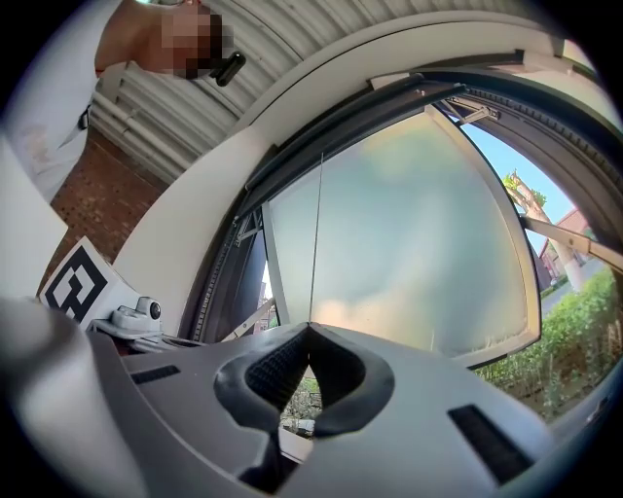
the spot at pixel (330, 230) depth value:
0.50 m
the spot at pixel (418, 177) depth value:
0.35 m
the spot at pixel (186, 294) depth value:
0.36 m
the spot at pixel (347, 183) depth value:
0.48 m
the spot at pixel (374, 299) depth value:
0.39 m
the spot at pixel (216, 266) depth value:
0.41 m
